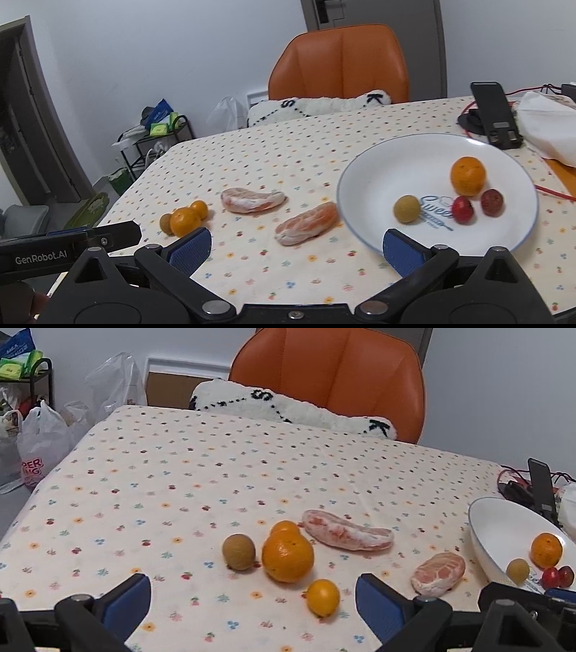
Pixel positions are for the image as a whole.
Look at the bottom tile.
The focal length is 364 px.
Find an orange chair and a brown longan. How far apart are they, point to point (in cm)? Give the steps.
Orange chair: at (332, 372), depth ≈ 87.1 cm
Brown longan: at (239, 552), depth ≈ 26.8 cm
Offset across the image ≈ 40.6 cm
Depth offset = 87.1 - 26.8 = 60.3 cm
Distance = √(offset across the image² + depth offset²) = √(40.6² + 60.3²) = 72.7 cm
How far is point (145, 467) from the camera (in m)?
0.379
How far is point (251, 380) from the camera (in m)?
0.855
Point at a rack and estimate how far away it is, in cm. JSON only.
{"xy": [8, 379], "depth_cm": 136.8}
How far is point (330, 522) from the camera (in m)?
0.317
